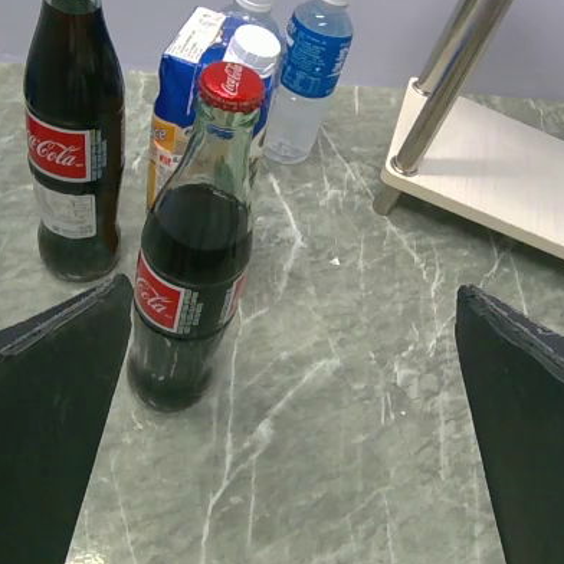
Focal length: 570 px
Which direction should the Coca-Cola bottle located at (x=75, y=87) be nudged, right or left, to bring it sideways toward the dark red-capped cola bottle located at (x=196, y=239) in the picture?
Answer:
Right
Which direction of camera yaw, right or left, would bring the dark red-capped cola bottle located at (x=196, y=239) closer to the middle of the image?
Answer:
Left
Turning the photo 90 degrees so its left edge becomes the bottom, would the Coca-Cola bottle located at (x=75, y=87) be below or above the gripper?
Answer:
Below
